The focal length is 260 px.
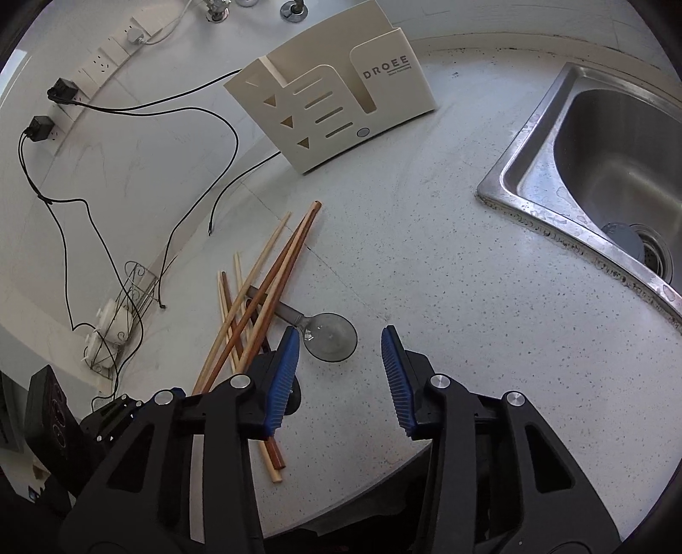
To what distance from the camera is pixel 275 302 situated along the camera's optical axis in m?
0.216

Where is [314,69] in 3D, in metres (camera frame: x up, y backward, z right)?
(0.222, -0.228, -0.027)

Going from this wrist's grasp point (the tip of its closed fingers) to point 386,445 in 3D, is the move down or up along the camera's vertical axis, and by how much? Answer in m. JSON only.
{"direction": "down", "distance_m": 0.062}

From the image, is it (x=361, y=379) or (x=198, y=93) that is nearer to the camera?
(x=361, y=379)

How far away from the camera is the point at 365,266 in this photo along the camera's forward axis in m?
0.200

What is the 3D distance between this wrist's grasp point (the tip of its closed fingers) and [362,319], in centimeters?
4.9

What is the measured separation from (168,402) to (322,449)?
0.112 meters

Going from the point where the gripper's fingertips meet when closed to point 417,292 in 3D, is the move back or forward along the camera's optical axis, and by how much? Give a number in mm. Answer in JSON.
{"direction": "forward", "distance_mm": 35}

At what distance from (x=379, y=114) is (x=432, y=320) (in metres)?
0.253

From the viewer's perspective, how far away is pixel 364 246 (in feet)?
0.695

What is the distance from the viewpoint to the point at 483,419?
0.061 m

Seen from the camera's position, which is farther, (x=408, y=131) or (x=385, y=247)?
(x=408, y=131)

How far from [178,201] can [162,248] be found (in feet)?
0.374

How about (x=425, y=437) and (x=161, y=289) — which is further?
(x=161, y=289)

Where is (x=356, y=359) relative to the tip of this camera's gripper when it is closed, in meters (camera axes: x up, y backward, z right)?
(-0.021, -0.032, 0.010)

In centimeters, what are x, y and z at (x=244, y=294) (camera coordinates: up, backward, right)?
(-2.6, -26.0, -9.8)

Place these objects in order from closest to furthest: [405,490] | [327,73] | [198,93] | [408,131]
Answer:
1. [405,490]
2. [327,73]
3. [408,131]
4. [198,93]

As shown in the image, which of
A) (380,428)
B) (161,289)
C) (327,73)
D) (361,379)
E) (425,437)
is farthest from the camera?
(161,289)

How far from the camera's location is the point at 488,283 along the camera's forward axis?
140 millimetres

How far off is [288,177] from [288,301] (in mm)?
225

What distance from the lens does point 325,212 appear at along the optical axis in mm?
270

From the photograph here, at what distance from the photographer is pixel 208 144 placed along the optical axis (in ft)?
1.483

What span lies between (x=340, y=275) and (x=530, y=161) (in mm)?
197

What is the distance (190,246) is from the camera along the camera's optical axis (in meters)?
0.481

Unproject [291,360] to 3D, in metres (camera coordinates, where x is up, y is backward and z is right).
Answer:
(-0.037, -0.101, -0.019)

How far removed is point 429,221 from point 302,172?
213mm

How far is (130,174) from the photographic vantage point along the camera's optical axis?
1.265ft
